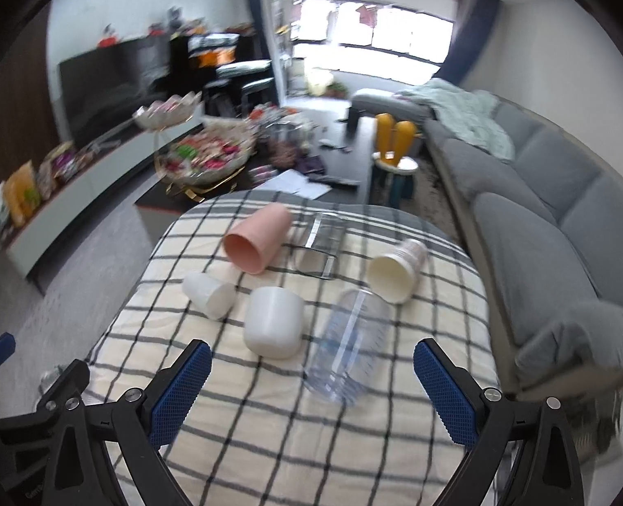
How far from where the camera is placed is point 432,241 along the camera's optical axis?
452 millimetres

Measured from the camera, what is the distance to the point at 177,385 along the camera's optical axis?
71mm

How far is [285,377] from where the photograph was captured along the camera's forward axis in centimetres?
26.6

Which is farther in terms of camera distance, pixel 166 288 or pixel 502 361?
pixel 502 361

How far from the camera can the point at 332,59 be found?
354.8 centimetres

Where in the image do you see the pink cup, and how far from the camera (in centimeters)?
[258, 243], 32.9 centimeters

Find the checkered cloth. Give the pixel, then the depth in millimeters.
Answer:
(268, 439), 212 millimeters

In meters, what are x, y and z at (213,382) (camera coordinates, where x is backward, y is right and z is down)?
(-0.252, -0.117, 0.151)

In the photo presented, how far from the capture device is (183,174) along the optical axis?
0.58 metres

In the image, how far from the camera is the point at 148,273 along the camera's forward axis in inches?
13.99

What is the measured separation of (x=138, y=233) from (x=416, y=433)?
57.64 inches

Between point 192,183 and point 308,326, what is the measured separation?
1.638 ft

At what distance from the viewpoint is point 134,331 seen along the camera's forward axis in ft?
0.92

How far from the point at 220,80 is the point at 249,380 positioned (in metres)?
2.48

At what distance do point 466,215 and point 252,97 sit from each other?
8.564ft

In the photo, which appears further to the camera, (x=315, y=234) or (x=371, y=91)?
(x=371, y=91)

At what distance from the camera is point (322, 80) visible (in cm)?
378.5

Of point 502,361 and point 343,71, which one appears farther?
point 343,71

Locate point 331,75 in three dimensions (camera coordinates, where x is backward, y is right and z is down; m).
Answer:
(-3.725, 0.358, -3.239)
